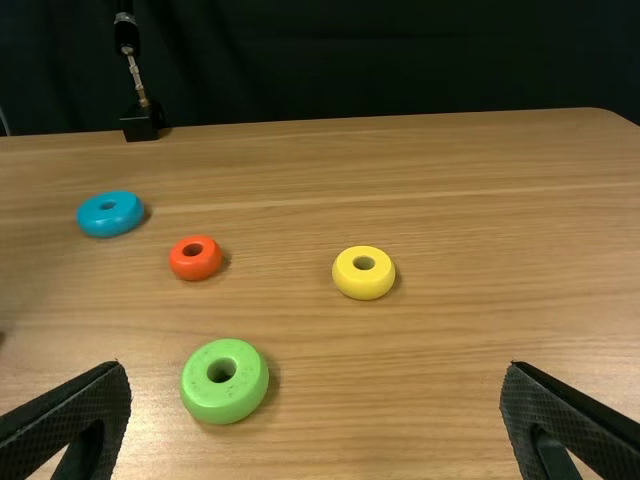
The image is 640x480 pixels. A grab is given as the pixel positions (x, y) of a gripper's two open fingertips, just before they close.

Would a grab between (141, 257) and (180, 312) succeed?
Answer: No

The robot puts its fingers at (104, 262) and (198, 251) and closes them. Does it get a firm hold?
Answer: No

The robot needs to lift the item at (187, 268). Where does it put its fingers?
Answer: [[159, 275], [234, 253]]

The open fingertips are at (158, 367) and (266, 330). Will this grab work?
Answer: No

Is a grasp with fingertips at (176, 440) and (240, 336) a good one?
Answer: Yes

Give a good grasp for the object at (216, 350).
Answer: [[167, 413], [283, 364]]

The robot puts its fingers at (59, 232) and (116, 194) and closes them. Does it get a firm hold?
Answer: No

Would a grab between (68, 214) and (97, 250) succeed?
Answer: No

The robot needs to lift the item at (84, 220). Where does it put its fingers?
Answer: [[70, 234], [154, 205]]

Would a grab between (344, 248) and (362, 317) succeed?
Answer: Yes

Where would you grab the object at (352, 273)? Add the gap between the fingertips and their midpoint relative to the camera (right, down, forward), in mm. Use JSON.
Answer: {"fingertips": [[320, 277], [406, 282]], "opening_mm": 69, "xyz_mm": [39, 30, 311]}

